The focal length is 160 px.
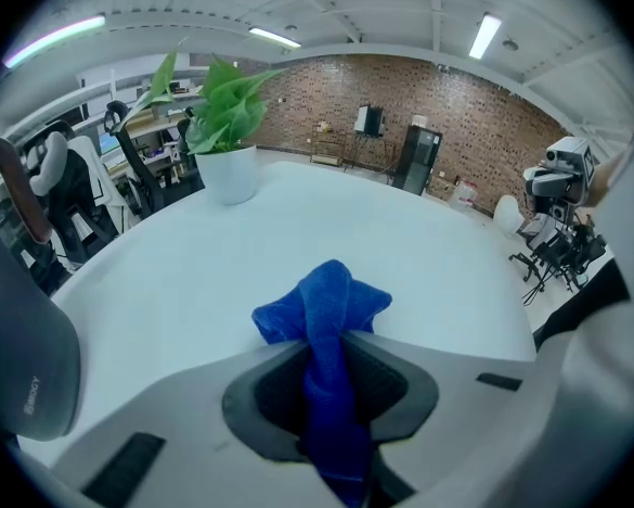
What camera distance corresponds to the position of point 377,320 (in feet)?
0.424

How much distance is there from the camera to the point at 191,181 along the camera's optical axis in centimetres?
79.3

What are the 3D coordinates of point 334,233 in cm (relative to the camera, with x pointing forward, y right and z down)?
(21.2, 2.3, -2.6)

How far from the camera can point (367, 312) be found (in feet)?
0.352

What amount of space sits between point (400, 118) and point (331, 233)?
3.972 meters

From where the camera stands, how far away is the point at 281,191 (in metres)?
0.294

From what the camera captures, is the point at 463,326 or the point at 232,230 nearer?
the point at 463,326

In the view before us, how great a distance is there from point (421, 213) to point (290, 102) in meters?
4.709

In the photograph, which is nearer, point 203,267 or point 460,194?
point 203,267

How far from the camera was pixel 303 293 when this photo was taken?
10.6 cm

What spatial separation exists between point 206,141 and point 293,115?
4614mm

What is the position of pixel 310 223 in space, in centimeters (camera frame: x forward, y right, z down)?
(22.5, -0.9, -4.3)

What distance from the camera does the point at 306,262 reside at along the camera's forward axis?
17.1 centimetres

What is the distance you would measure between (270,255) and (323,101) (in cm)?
444.2

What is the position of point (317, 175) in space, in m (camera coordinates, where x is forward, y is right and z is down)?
(0.380, 0.000, -0.195)

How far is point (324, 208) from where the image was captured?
0.847ft

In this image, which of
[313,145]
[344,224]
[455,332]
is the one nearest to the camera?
[455,332]

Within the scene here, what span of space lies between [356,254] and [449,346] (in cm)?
13.4

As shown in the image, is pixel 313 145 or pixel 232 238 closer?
pixel 232 238

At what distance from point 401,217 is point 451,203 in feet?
10.090

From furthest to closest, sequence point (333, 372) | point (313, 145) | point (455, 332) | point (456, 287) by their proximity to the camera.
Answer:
point (313, 145), point (456, 287), point (455, 332), point (333, 372)

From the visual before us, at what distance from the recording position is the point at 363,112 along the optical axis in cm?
211.9

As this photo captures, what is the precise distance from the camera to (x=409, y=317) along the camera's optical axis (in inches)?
5.20
